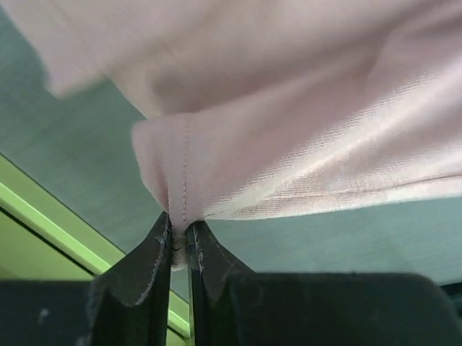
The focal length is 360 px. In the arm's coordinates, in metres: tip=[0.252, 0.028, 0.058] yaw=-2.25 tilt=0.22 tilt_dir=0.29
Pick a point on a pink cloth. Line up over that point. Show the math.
Pink cloth: pixel (304, 82)
Spot straight below the gripper: (184, 209)
Gap right in the picture ≈ 0.043 m
Gap up in the picture ≈ 0.042 m
Picture right, in the arm's axes = (cos(yaw), sin(yaw)) = (cos(-2.25), sin(-2.25)) = (-0.628, -0.778)
Picture up, in the arm's axes = (-sin(yaw), cos(yaw)) = (0.778, -0.628)
Move = gap right * picture right + gap up * picture up = 0.043 * (-0.628, -0.778) + 0.042 * (0.778, -0.628) = (0.006, -0.060) m
New position = tip + move = (0.252, 0.028) + (0.006, -0.060) = (0.258, -0.032) m
Distance to move = sqrt(0.006^2 + (-0.060)^2) = 0.060 m
Lined up before the move (within 0.02 m)? 0.060 >= 0.02, so no
